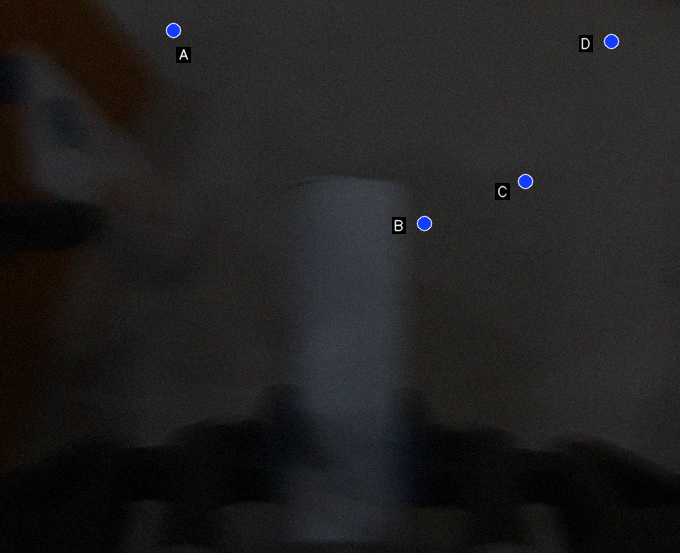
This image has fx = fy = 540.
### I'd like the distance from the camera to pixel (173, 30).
roughly 30.4 cm

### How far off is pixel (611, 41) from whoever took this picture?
roughly 23.9 cm

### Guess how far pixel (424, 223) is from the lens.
roughly 22.7 cm

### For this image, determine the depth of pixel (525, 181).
roughly 22.4 cm

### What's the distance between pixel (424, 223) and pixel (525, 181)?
roughly 4.9 cm

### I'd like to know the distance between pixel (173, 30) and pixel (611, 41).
roughly 25.7 cm

